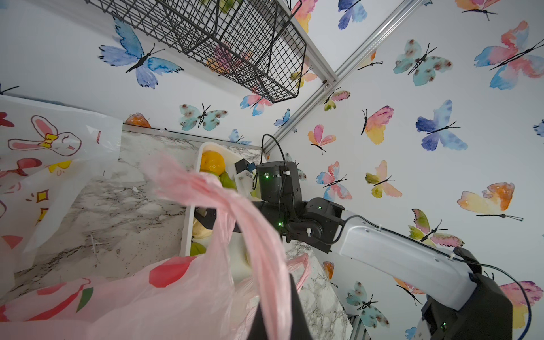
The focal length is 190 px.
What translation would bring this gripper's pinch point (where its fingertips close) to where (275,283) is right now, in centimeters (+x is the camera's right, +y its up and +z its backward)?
(0.0, 0.5, 1.1)

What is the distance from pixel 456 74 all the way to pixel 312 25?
43.4cm

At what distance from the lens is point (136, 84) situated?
407 mm

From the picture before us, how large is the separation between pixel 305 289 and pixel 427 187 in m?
0.475

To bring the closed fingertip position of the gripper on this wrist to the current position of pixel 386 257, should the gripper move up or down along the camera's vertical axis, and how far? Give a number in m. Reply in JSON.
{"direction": "down", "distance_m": 0.052}

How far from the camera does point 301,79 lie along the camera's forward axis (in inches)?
25.95

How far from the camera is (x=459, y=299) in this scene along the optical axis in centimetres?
22.1

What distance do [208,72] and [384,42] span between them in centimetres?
58.9

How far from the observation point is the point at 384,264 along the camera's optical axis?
0.817ft

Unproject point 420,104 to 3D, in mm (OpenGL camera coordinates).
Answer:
(456, 201, -593)

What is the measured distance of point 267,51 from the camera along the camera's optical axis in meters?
0.472

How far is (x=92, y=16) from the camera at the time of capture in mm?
296

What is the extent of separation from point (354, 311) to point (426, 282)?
609 mm

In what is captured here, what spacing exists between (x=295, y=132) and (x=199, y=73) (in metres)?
0.473

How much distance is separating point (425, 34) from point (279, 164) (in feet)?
2.170

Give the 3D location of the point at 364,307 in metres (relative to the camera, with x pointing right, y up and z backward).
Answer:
(0.329, -0.458, -0.695)

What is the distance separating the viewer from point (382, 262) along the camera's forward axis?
0.819ft

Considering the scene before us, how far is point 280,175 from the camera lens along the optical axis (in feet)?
0.965

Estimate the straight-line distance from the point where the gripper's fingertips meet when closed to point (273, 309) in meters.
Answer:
0.027

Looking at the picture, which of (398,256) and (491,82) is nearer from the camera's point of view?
(398,256)

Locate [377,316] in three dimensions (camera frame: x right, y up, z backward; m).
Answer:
(0.363, -0.475, -0.673)

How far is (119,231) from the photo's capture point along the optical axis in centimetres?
32.6

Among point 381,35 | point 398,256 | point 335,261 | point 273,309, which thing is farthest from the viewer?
point 335,261

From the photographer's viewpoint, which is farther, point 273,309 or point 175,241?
point 175,241

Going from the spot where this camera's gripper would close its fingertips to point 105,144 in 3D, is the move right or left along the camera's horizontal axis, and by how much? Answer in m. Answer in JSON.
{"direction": "left", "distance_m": 0.318}

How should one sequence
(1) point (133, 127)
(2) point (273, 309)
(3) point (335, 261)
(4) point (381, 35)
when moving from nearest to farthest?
(2) point (273, 309), (1) point (133, 127), (4) point (381, 35), (3) point (335, 261)
